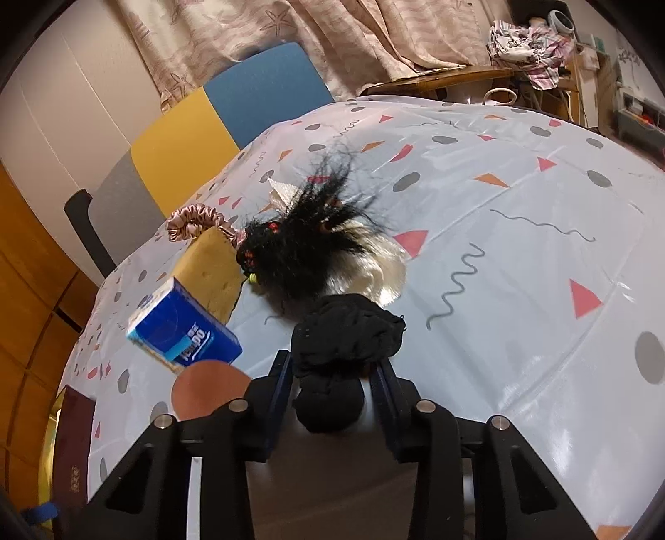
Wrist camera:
Please tell me the depth of the pink satin scrunchie at 193,220 as seen from the camera. Give it in millimetres. Return JSON. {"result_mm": 216}
Camera distance of the bunched black cloth at 344,344 (millimetres)? Return JSON. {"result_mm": 102}
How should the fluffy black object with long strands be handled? It should be grasped gently by its body so that the strands are not pulled.
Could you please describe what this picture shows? A black two-fingered gripper is positioned at a bunched black item on a table with a patterned covering, with several other small objects nearby and a chair behind.
Which is nearer to the camera, would you say: the blue tissue pack at 182,332 or the tan sponge block at 213,273? Return JSON. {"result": "blue tissue pack"}
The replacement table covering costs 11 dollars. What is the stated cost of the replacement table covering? 11 dollars
